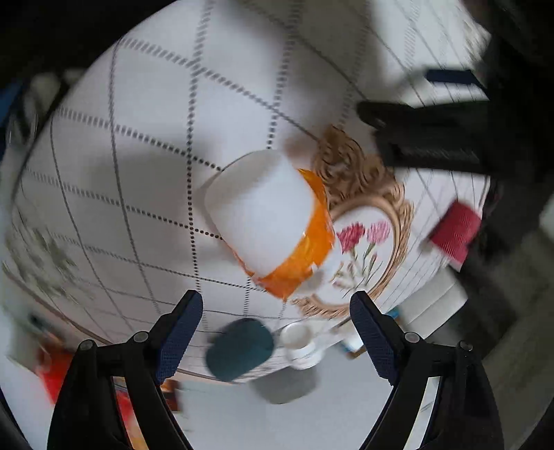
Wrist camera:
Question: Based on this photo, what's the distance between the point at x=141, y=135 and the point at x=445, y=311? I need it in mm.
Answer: 1406 millimeters

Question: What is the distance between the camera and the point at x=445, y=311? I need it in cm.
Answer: 87.1 centimeters

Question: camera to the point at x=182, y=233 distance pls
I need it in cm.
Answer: 19.2 centimeters

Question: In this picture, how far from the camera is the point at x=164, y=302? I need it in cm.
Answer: 24.6 centimeters

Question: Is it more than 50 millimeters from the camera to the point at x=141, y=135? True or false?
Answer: true

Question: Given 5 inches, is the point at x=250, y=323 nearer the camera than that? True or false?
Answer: false

